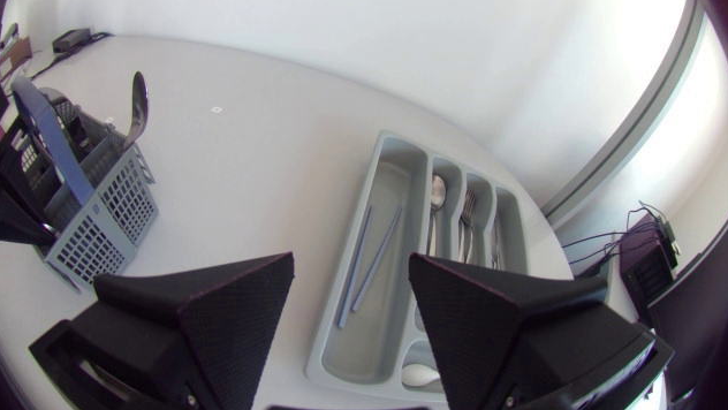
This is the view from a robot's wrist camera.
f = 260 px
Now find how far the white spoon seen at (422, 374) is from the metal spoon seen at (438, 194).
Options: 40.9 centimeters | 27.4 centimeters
27.4 centimeters
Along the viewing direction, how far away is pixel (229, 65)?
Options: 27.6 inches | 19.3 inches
19.3 inches
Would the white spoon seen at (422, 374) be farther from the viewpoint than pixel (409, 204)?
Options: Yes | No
No
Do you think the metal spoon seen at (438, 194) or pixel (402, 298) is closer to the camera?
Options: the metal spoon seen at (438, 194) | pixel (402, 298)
pixel (402, 298)
